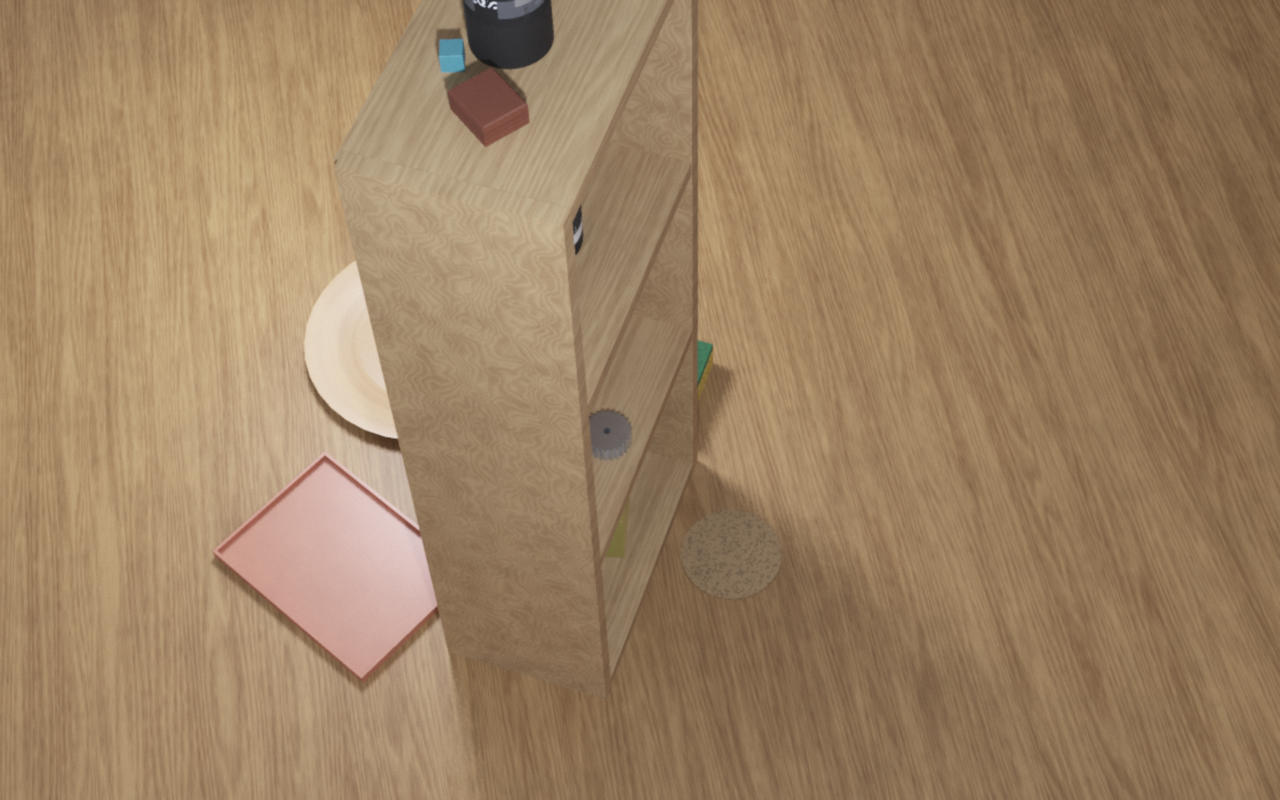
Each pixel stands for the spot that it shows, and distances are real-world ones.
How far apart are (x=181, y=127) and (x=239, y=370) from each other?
1.190 ft

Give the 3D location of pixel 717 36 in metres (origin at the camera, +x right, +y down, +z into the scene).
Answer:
(0.093, -0.435, 2.332)

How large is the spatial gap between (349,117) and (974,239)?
73.6 cm

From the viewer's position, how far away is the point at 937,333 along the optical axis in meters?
2.081

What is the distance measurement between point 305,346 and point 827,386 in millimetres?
556

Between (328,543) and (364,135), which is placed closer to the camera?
(364,135)

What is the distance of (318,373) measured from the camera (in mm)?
2054

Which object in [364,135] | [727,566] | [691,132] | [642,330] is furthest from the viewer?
[727,566]

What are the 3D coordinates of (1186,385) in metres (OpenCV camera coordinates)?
(0.572, -0.015, 2.036)

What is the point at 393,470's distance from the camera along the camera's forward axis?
6.568 feet

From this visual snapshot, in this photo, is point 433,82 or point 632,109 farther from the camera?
point 632,109

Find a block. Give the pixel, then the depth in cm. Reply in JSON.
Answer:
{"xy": [488, 106], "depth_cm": 129.1}

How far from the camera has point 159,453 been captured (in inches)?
79.54

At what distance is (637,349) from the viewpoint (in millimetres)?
1775

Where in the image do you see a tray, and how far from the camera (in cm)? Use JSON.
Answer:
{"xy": [337, 565], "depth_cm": 193.8}

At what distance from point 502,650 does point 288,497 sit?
11.91 inches

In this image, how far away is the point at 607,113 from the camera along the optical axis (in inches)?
51.65

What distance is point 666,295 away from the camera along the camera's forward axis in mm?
1755

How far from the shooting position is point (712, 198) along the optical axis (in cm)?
219.2
